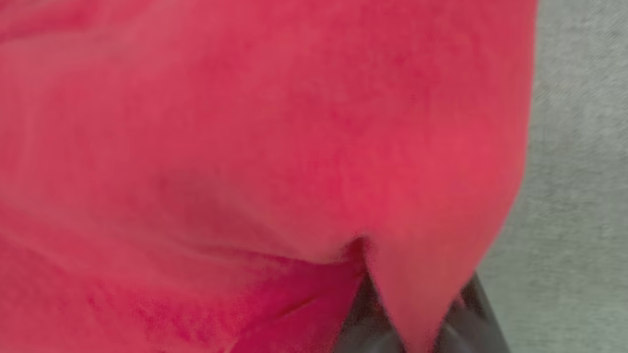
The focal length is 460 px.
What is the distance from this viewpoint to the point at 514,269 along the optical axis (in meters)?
0.141

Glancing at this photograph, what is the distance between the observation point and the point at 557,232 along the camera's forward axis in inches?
5.45

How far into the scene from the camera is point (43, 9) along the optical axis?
15.6 cm

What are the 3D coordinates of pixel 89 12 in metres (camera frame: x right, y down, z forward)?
(-0.066, -0.049, 0.150)

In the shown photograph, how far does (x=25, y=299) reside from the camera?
147 millimetres

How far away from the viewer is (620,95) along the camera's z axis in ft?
0.447

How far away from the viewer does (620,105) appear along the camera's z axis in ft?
0.446

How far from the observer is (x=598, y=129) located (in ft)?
0.449

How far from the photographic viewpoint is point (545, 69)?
0.462 feet

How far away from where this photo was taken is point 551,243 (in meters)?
0.139
